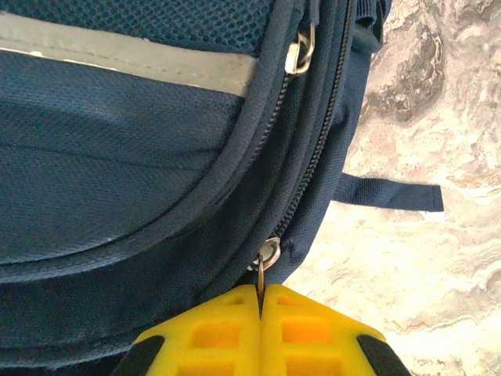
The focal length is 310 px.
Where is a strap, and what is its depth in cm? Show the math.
Location: (385, 193)
Edges: (387, 207), (391, 181)
Size in the image = sqrt((391 - 387)^2 + (207 - 181)^2) = 26 px
Actual size ≈ 2.3 cm
Distance = focal length * actual size / size in the image = 310 * 2.3 / 26 = 27.4 cm
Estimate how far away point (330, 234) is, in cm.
23.7
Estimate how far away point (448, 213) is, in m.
0.282
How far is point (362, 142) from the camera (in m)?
0.253
